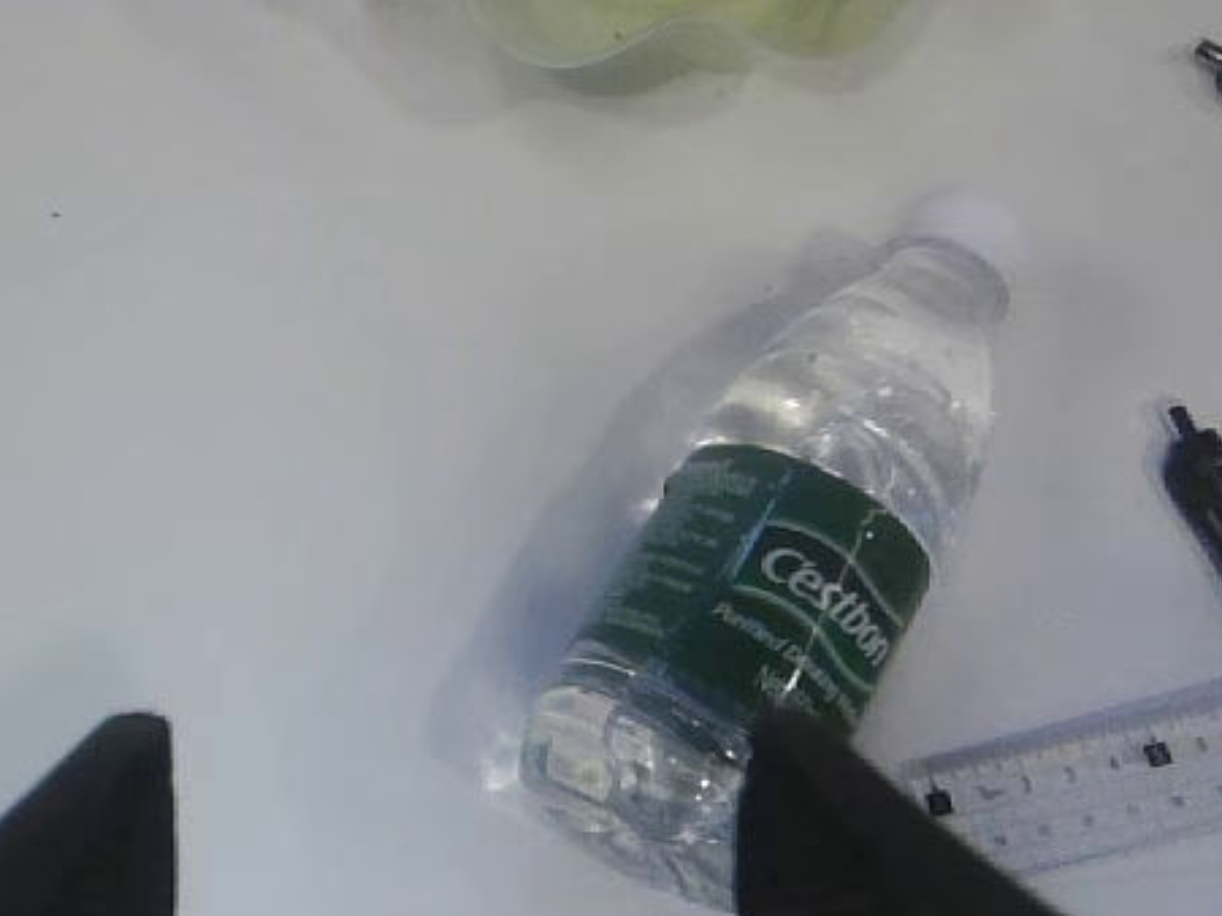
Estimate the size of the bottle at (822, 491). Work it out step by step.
Actual size ≈ 18.0 cm
Edges: (612, 860), (988, 201)
Size in pixels = sqrt((988 - 612)^2 + (860 - 201)^2) = 759 px
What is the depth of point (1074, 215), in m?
0.371
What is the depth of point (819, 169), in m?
0.381
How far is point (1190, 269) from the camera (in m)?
0.363
